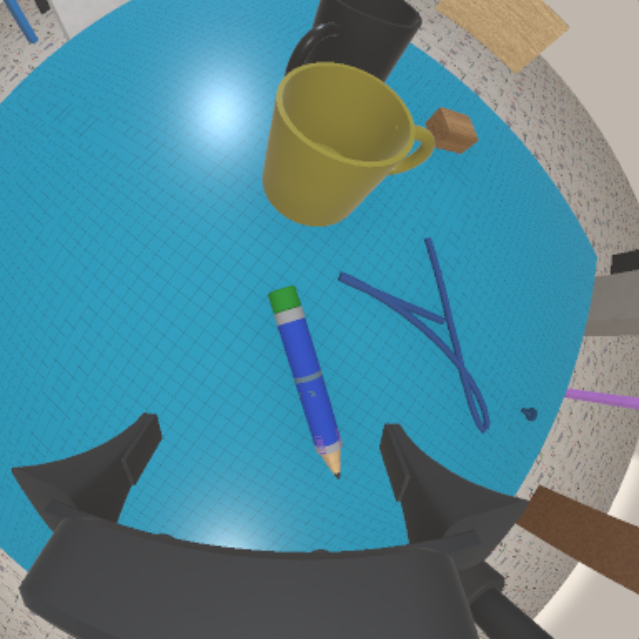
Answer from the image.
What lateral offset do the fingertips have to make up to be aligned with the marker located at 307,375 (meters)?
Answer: Right by 0.018 meters.
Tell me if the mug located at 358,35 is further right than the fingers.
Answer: Yes.
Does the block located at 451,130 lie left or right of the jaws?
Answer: Right.
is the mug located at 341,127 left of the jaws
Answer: No.
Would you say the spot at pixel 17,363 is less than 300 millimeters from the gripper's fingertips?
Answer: Yes.
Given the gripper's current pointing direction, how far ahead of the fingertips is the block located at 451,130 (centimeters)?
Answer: Around 14.8 centimeters.
